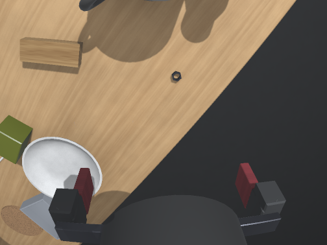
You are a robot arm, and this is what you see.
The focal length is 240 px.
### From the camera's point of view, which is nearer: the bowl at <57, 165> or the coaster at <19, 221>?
The bowl

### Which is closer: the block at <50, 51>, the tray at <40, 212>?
The block

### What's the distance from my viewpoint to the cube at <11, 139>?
~24.4 cm

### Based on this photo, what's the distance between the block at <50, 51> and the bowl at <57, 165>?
~15.8 cm

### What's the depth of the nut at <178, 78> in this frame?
~26.4 cm

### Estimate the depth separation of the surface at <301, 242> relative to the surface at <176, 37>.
~192.6 cm

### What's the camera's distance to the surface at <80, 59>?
~24.2 cm

